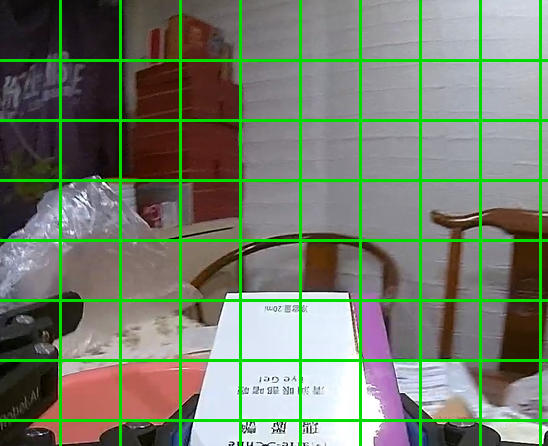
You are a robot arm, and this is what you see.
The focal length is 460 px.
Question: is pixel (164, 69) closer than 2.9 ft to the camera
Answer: No

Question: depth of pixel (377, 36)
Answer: Pixel (377, 36) is at a depth of 4.9 ft.

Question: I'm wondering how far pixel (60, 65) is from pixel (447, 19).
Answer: Going straight from pixel (447, 19) to pixel (60, 65) covers 4.7 ft.

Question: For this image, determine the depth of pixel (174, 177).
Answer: From the look of it, pixel (174, 177) is 5.1 ft from the camera.

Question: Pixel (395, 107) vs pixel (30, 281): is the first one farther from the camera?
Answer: Yes

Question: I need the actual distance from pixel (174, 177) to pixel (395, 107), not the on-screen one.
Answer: distance from pixel (174, 177) to pixel (395, 107) is roughly 2.5 ft

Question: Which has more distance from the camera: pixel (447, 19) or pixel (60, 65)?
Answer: Of the two, pixel (60, 65) and pixel (447, 19), the farther is pixel (60, 65).

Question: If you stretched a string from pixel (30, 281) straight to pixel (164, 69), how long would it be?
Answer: The distance separating pixel (30, 281) and pixel (164, 69) is roughly 4.9 ft.

